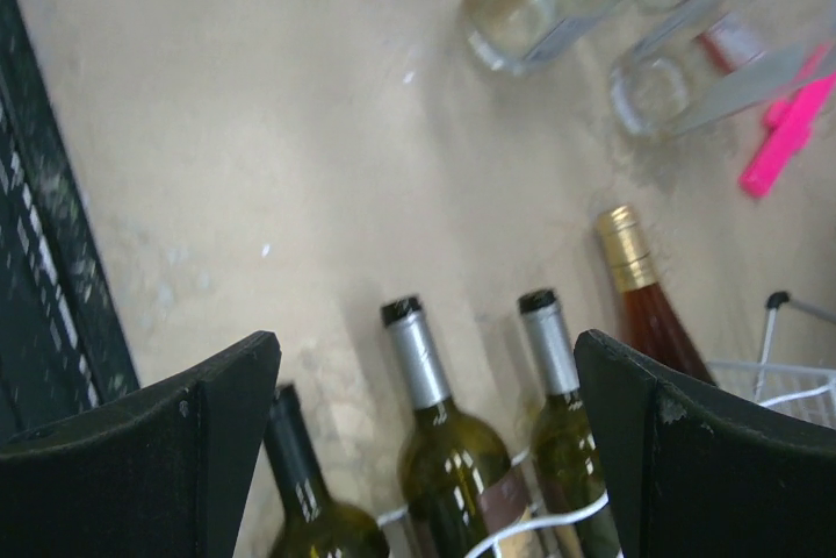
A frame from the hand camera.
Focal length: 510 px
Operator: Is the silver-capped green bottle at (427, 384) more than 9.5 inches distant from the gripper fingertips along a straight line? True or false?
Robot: false
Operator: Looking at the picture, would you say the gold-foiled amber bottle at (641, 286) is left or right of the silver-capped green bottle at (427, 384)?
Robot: right
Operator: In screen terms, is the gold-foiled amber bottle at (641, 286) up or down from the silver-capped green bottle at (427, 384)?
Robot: up
